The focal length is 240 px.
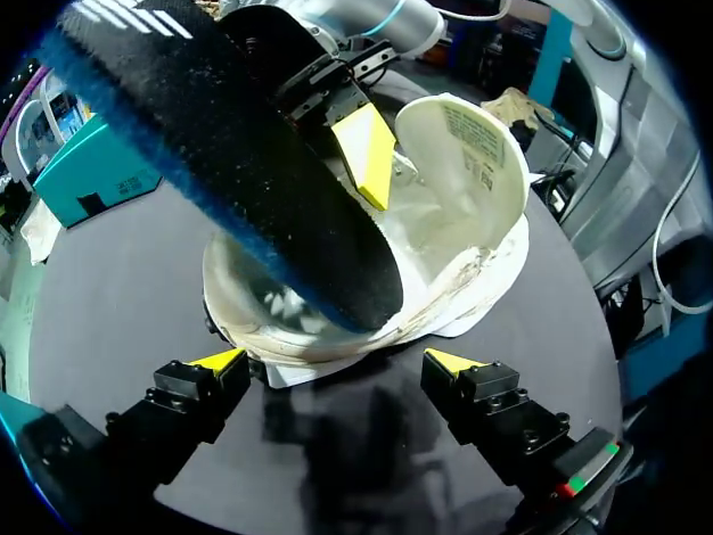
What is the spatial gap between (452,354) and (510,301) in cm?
9.4

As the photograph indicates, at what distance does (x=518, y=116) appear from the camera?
1.53 metres

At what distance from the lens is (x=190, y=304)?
0.605 ft

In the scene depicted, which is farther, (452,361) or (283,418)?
(283,418)

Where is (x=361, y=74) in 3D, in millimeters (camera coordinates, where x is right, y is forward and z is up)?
(5, 114, 119)

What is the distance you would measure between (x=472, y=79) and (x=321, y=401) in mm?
5178

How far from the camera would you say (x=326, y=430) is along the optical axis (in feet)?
0.48

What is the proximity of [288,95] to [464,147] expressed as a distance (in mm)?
108

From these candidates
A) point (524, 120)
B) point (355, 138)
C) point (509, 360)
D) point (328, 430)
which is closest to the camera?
point (355, 138)

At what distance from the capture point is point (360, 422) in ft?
0.50

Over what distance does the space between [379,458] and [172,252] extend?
28.3 cm

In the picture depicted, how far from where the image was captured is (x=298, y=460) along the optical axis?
13.2cm

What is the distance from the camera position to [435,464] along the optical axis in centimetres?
13.4

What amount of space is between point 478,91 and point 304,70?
15.460 ft

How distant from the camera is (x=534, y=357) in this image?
183mm

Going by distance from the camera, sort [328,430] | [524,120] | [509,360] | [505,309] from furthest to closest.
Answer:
1. [524,120]
2. [505,309]
3. [509,360]
4. [328,430]

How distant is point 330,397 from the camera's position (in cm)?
16.1

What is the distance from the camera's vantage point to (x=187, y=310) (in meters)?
0.18

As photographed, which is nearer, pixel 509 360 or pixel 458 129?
pixel 458 129

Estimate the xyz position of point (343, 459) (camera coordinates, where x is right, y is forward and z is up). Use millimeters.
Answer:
(-8, 136, -141)

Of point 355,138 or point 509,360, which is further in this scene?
point 509,360

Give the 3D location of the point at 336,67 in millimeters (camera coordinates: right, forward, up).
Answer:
(-10, 101, 112)

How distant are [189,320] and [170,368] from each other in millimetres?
149
